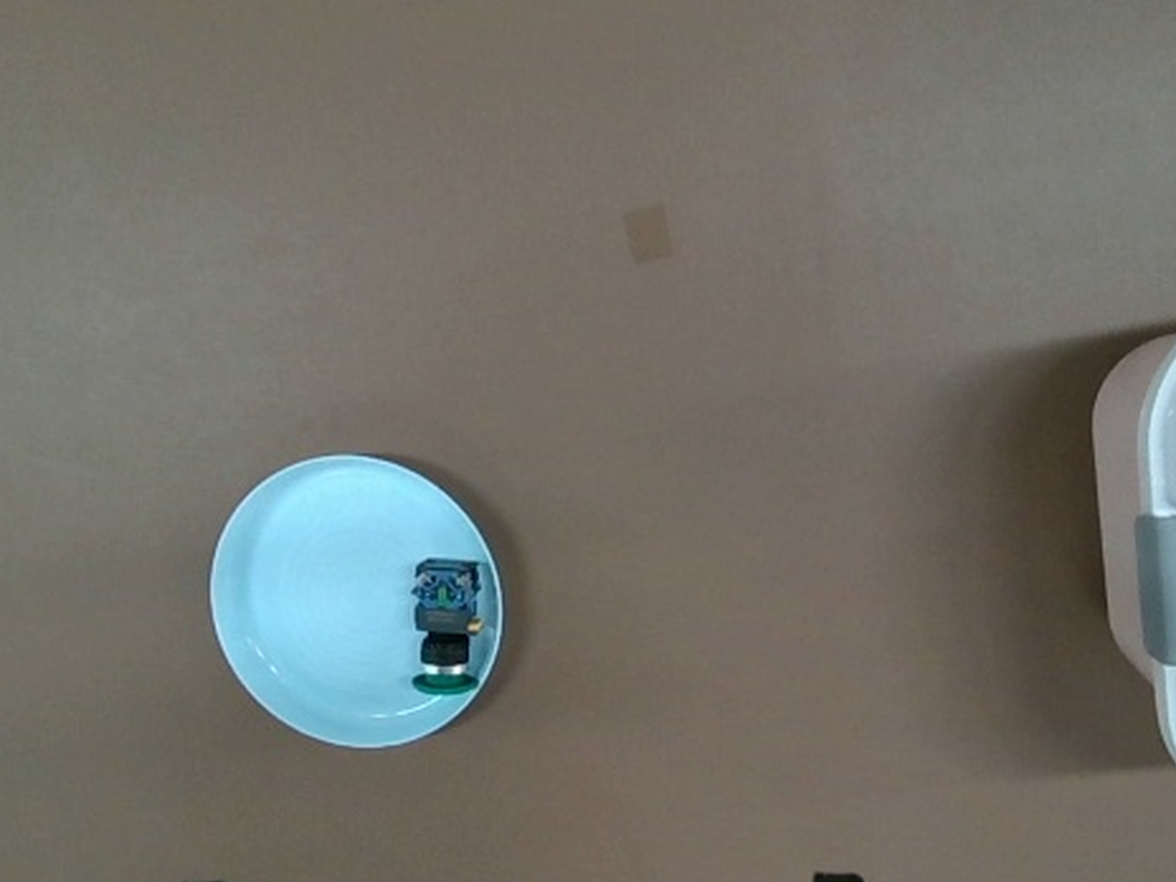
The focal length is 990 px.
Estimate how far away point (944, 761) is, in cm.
59.1
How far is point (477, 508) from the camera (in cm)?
59.7
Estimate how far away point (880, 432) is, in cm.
56.0
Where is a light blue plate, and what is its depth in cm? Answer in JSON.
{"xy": [318, 556], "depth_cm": 61.3}
